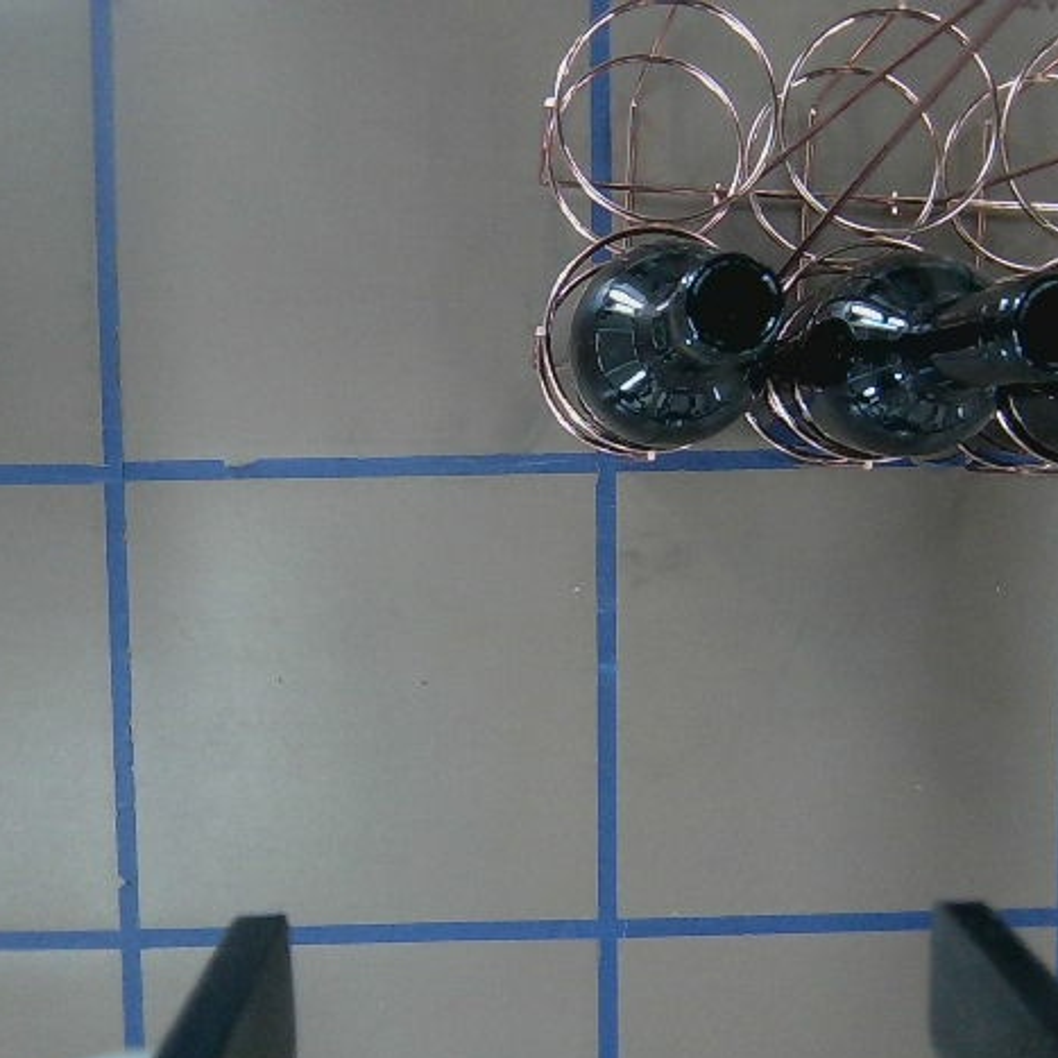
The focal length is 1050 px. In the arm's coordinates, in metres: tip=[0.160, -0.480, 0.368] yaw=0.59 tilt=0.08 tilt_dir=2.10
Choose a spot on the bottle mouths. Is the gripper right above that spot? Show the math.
Bottle mouths: at (728, 306)
Where the gripper would land: (550, 652)
Error right in the picture ≈ 0.041 m
Error up in the picture ≈ 0.117 m
Picture right, in the arm's axes = (cos(yaw), sin(yaw)) = (cos(0.59), sin(0.59)) = (0.831, 0.556)
Picture up, in the arm's axes = (-sin(yaw), cos(yaw)) = (-0.556, 0.831)
Move = error right * picture right + error up * picture up = 0.041 * (0.831, 0.556) + 0.117 * (-0.556, 0.831) = (-0.031, 0.120) m
New position = tip + move = (0.160, -0.480) + (-0.031, 0.120) = (0.129, -0.360) m
Length of the move = sqrt((-0.031)^2 + 0.120^2) = 0.124 m
Lined up (within 0.02 m)? 0.124 >= 0.02, so no
